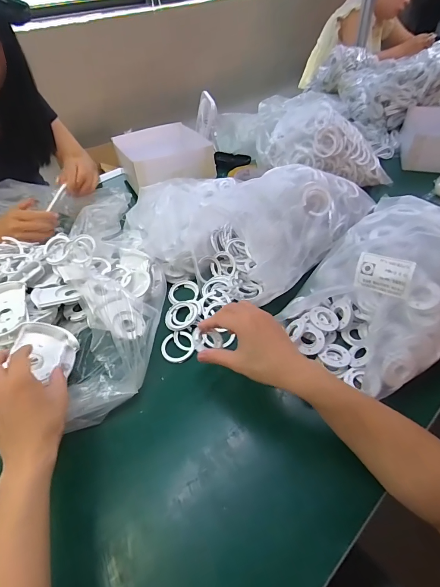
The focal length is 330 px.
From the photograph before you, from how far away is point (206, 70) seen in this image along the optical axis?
1892mm

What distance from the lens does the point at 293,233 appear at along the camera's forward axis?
0.526 metres

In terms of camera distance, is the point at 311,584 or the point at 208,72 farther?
the point at 208,72

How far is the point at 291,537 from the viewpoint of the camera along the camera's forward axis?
1.129ft

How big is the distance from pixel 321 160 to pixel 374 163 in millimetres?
141

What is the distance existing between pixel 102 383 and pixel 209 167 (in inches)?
22.49

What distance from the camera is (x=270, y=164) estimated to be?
2.521ft

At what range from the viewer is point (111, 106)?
1961 mm

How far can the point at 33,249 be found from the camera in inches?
23.84

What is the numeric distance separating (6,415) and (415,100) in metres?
1.111

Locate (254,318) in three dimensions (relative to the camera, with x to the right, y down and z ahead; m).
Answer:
(0.041, 0.028, 0.384)

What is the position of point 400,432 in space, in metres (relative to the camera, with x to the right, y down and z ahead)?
(0.188, 0.143, 0.348)

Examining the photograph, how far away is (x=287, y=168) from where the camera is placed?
23.34 inches

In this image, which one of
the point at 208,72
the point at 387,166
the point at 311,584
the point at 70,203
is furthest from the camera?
the point at 208,72

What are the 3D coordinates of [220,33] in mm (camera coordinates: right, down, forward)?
(4, -1472, 1778)

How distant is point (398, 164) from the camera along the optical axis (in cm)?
86.6

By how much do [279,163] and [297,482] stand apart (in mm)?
641

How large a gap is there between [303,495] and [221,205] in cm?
39.3

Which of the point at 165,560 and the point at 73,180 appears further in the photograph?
the point at 73,180

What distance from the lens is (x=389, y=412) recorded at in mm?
360

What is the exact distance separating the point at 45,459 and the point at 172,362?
0.652ft

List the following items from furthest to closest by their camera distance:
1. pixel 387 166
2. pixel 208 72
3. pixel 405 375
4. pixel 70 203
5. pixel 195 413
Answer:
pixel 208 72, pixel 387 166, pixel 70 203, pixel 195 413, pixel 405 375

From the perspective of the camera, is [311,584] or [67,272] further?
[67,272]
